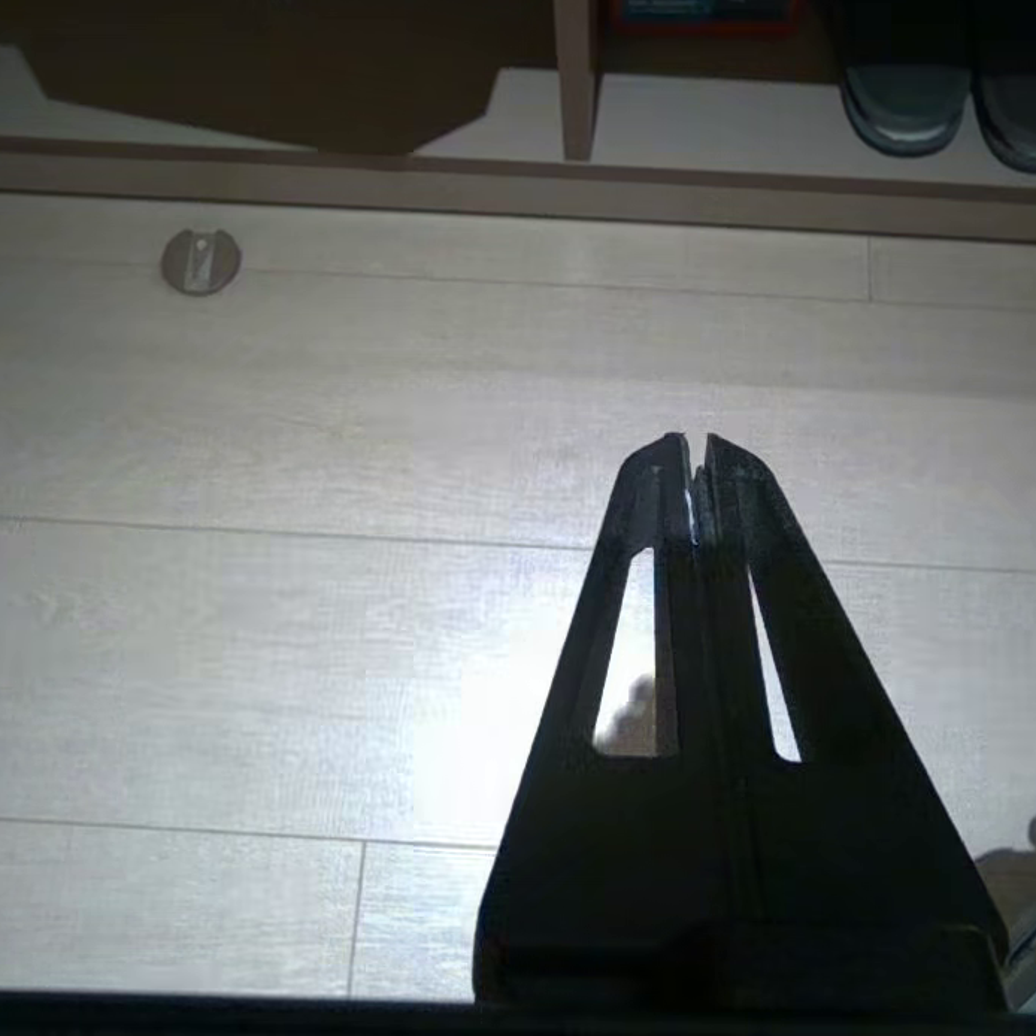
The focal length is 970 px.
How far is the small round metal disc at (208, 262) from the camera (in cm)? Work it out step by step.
Physical size ≈ 5.8 cm
Edge pixels: (161, 262), (239, 262)
Apparent size = 239 - 161 = 78 px
Distance = focal length × physical size / apparent size = 970 × 5.8 / 78 = 72.1 cm
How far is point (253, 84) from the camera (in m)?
0.67
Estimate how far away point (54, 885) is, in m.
0.61
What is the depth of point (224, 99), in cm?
66.8
